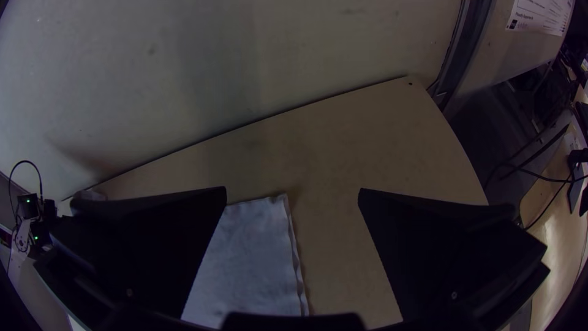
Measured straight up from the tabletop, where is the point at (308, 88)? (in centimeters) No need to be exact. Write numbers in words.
two centimetres

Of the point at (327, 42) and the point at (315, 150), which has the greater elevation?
the point at (327, 42)

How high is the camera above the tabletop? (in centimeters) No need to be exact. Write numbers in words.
twenty-seven centimetres

